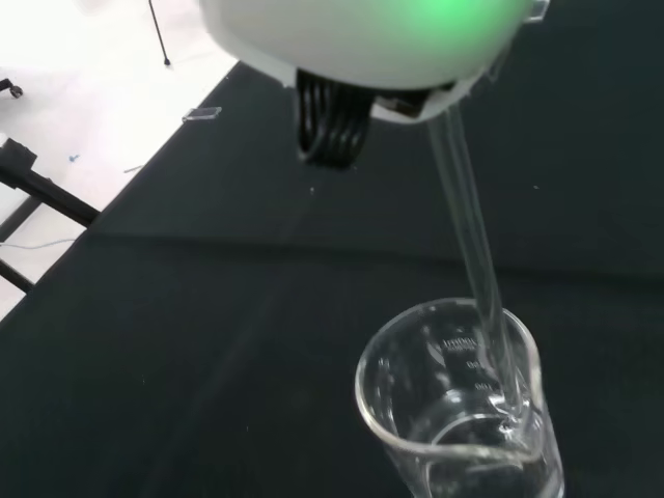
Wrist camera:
How far does the camera sit from the surface at x=78, y=106? Use a full sentence.
Answer: The surface at x=78, y=106 is at a depth of 298.4 centimetres.
What's the range from the camera to the surface at x=4, y=228? Use a full sentence.
Answer: Relative to the camera, the surface at x=4, y=228 sits at a depth of 229.9 centimetres.
Can you tell me which is farther away, the surface at x=293, y=470 or the surface at x=148, y=389? Use a full sentence.
Answer: Of the surface at x=293, y=470 and the surface at x=148, y=389, the one with the larger depth is the surface at x=148, y=389.
depth from camera for the surface at x=541, y=273
Use a full sentence.
Answer: From the viewpoint of this photo, the surface at x=541, y=273 is 37.6 centimetres away.
What is the distance between the camera and the surface at x=623, y=68? Use a full sentence.
Answer: The estimated depth of the surface at x=623, y=68 from the camera is 49.2 centimetres.
What's the camera depth reading for the surface at x=146, y=306? Use a full sentence.
Answer: Measured from the camera, the surface at x=146, y=306 is 48.3 centimetres away.
Measure the straight-line distance from the surface at x=293, y=470 to the surface at x=4, y=228. Use a full sentence.
Answer: A straight line from the surface at x=293, y=470 to the surface at x=4, y=228 would be 228.8 centimetres long.
